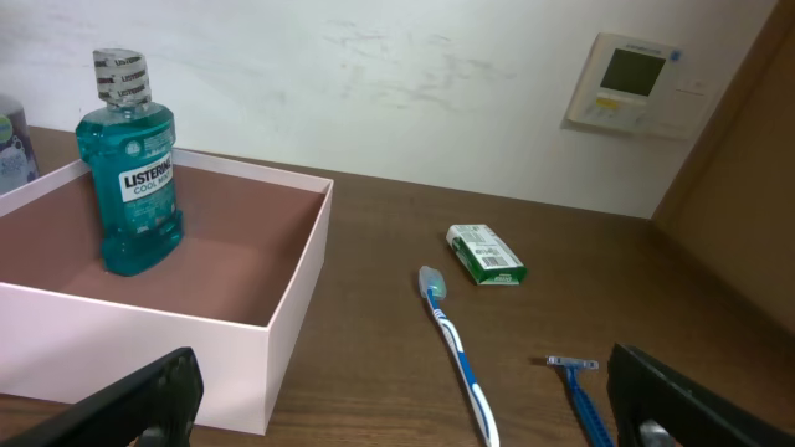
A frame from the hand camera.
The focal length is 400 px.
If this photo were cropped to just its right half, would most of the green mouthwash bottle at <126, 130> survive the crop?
no

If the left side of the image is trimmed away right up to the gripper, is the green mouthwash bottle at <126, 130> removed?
yes

